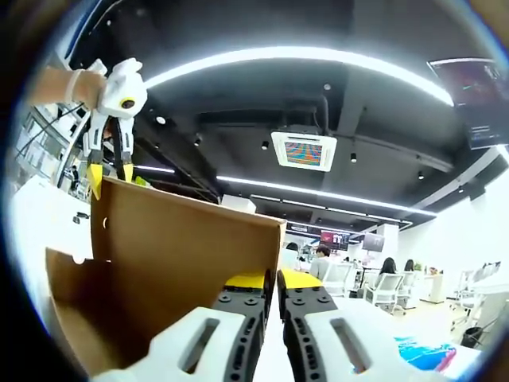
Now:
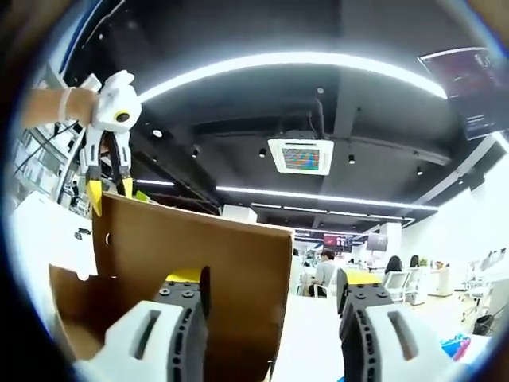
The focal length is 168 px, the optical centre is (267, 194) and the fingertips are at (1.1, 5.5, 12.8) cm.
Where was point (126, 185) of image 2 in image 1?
[126, 170]
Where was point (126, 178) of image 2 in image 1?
[127, 164]
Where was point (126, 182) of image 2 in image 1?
[127, 167]
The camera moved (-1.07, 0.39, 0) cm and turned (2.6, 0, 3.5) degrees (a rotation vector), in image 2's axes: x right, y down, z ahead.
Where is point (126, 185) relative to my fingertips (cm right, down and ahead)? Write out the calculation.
Match in image 1: (126, 170)
Lens distortion: too large to triangulate
Depth ≈ 18.9 cm
Right of the camera ≈ -21.6 cm
Down from the camera ≈ -1.4 cm
From the fingertips = (right, down, depth) - fingertips = (-21.6, -1.4, 18.9) - (1.1, 5.5, 12.8) = (-22.7, -6.9, 6.1) cm
Between the fingers? no
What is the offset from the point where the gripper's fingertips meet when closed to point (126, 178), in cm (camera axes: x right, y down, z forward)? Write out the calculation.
Match in image 1: (127, 164)
Lens distortion: too large to triangulate
Depth ≈ 19.4 cm
Right of the camera ≈ -22.0 cm
Down from the camera ≈ -2.4 cm
From the fingertips = (right, down, depth) - fingertips = (-22.0, -2.4, 19.4) - (1.1, 5.5, 12.8) = (-23.1, -7.9, 6.6) cm
Between the fingers? no
